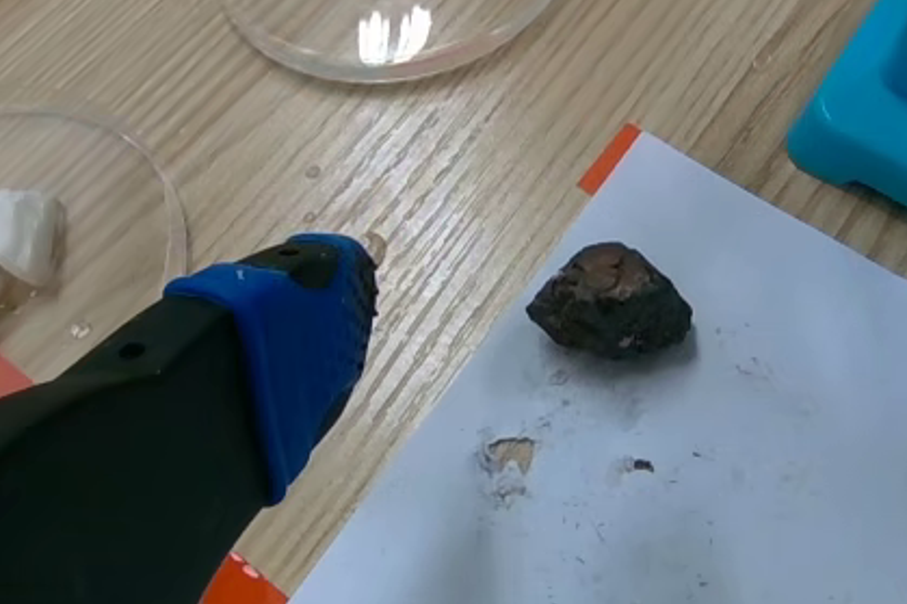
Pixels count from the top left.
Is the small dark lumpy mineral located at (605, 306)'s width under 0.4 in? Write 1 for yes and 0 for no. 0
